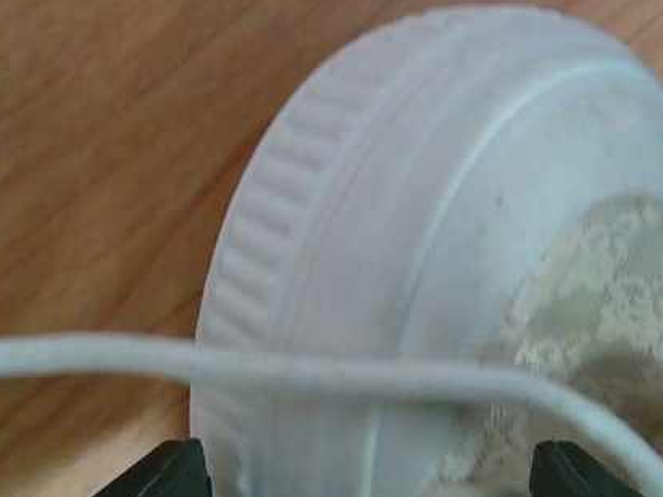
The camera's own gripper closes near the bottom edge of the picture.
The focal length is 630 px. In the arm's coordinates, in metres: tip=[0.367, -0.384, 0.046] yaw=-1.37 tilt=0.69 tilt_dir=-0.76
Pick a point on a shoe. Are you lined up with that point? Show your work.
Shoe: at (470, 192)
Going straight down, the gripper lands at: (369, 479)
Gap right in the image: about 0.006 m
Gap up in the image: about 0.043 m
Image right, in the arm's axes = (cos(yaw), sin(yaw)) = (cos(-1.37), sin(-1.37)) = (0.199, -0.980)
Image up, in the arm's axes = (-sin(yaw), cos(yaw)) = (0.980, 0.199)
Move = gap right * image right + gap up * image up = 0.006 * (0.199, -0.980) + 0.043 * (0.980, 0.199) = (0.043, 0.003) m
New position = tip + move = (0.367, -0.384) + (0.043, 0.003) = (0.410, -0.381) m
Distance to move = sqrt(0.043^2 + 0.003^2) = 0.043 m
Lined up (within 0.02 m)? 0.043 >= 0.02, so no
